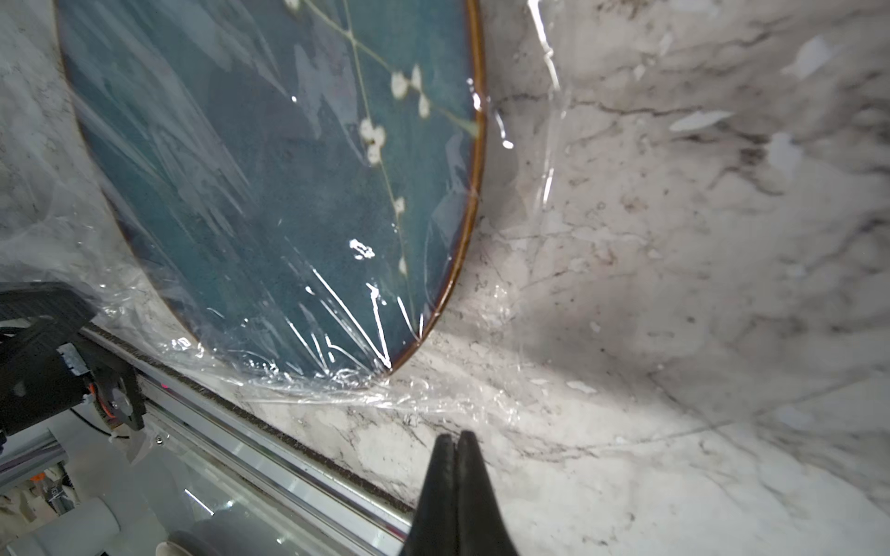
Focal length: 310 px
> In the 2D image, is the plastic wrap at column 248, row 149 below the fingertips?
no
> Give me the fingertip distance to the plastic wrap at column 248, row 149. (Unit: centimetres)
12.7
